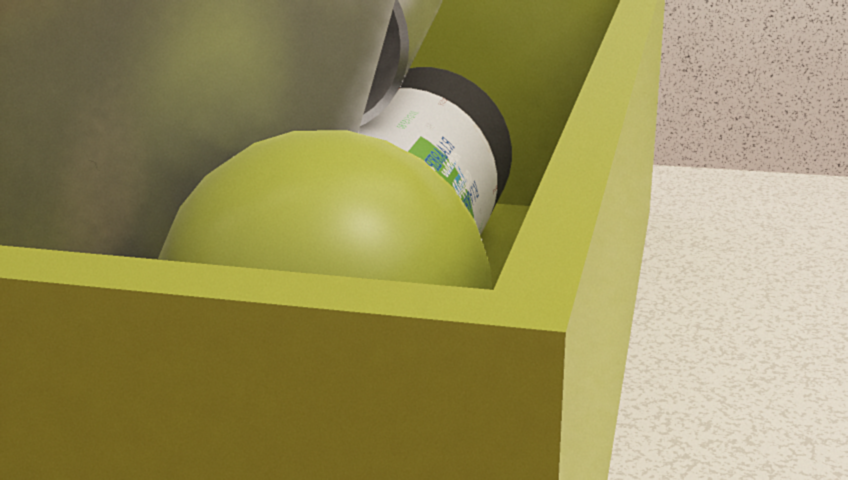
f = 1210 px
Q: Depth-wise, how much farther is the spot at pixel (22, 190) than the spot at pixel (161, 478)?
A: 74 mm
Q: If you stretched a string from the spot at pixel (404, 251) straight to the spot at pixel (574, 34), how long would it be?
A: 324 mm
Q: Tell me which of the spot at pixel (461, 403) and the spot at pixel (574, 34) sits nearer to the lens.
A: The spot at pixel (461, 403)
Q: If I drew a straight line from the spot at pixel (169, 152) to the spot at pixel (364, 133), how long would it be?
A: 152 mm
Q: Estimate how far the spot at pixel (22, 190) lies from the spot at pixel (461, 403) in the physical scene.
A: 139 mm
